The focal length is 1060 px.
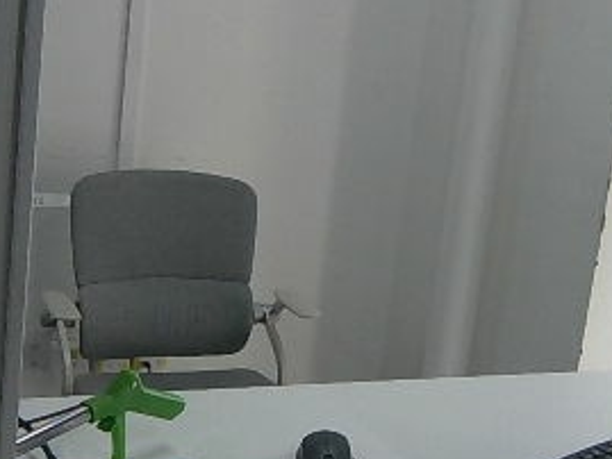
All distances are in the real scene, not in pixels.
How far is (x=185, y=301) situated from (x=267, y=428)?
42.16 inches

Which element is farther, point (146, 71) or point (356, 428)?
point (146, 71)

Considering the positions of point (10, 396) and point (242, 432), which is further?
point (242, 432)

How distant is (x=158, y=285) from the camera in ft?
7.97

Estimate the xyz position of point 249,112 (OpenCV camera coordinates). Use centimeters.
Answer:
(-14.6, -30.2, 271.9)

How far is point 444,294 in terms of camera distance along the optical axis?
2722mm

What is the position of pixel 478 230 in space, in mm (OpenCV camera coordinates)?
(437, 3, 2669)

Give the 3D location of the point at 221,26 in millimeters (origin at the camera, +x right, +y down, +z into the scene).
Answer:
(-211, -511, 2643)

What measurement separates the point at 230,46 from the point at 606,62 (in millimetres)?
919

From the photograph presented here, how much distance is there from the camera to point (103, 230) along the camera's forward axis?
2381 millimetres

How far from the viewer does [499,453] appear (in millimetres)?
1398

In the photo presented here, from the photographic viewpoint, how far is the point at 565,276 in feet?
8.13

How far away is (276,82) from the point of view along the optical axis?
2.73 meters

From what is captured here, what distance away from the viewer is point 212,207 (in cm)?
248.5

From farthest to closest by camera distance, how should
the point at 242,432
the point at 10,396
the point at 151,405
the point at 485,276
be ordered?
the point at 485,276 > the point at 242,432 > the point at 151,405 > the point at 10,396

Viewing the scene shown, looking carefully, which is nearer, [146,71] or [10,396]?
[10,396]

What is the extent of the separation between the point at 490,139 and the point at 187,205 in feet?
2.52

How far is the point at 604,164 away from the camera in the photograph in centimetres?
237.0

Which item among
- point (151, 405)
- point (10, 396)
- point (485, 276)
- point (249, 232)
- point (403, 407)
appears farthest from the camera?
point (485, 276)

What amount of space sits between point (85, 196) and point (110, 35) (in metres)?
0.45

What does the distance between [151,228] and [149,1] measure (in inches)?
22.46

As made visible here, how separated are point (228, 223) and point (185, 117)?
0.34 metres

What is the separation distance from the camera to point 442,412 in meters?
1.52
